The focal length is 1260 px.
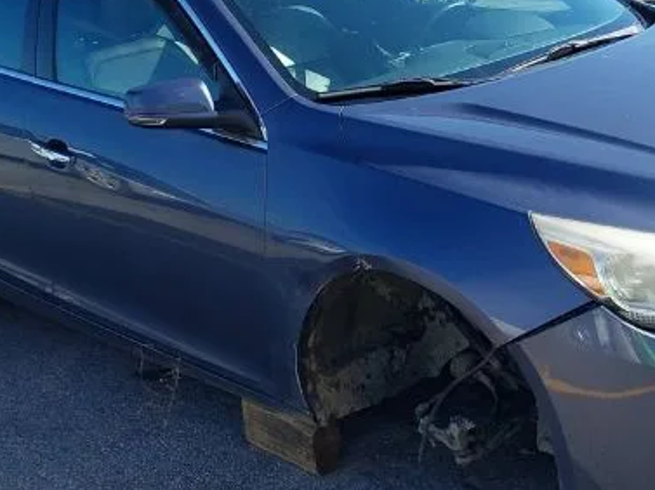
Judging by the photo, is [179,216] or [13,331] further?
[13,331]

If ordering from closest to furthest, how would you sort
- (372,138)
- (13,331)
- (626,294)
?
1. (626,294)
2. (372,138)
3. (13,331)

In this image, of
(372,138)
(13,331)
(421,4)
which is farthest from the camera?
(13,331)

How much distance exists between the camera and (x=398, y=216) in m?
3.14

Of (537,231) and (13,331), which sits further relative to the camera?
(13,331)

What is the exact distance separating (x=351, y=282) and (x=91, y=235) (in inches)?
45.7

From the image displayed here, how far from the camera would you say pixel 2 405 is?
4.68 metres

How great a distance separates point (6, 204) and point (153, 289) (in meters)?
0.90

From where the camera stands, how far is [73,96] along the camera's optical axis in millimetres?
4224

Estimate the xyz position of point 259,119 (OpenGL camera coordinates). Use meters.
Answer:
(-0.19, 0.35, -3.54)

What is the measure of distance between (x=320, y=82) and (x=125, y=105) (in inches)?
22.1

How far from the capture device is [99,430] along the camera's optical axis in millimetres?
4406

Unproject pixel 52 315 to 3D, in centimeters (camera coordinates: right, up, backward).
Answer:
(-97, -25, -461)

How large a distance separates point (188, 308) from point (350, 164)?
0.85 meters

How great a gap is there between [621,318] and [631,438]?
0.28m

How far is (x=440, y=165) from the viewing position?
3.16m

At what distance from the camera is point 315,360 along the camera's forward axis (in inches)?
140

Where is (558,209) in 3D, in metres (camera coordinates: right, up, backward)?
(0.54, 0.08, -2.93)

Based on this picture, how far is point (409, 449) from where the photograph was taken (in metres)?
3.98

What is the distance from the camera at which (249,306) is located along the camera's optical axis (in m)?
3.63

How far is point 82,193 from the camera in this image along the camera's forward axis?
416 cm

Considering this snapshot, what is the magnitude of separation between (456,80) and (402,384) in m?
0.92
